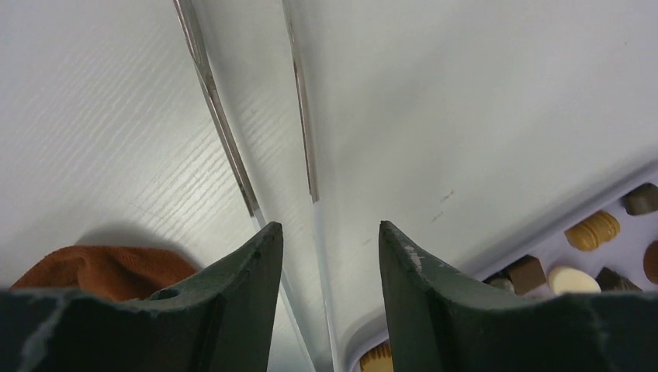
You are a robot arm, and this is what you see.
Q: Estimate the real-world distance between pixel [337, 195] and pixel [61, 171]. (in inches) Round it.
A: about 7 in
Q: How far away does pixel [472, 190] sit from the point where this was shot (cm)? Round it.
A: about 24 cm
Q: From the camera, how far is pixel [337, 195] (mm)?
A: about 230 mm
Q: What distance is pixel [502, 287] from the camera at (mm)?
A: about 232 mm
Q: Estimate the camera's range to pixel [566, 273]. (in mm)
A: about 238 mm
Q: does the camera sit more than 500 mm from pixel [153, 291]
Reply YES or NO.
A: NO
